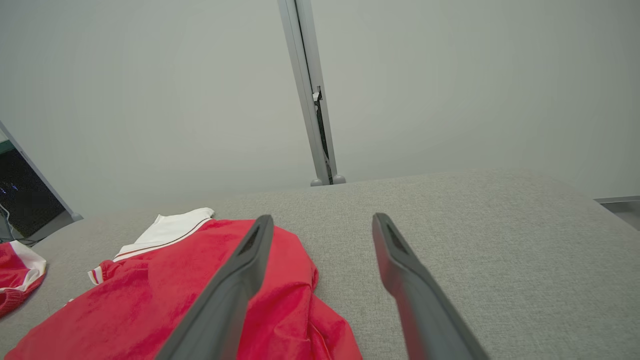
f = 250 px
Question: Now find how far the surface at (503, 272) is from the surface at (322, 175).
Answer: roughly 575 millimeters

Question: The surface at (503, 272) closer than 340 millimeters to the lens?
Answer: Yes

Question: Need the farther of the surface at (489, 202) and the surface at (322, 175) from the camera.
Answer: The surface at (322, 175), by depth.

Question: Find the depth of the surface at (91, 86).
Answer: 653 millimeters from the camera.

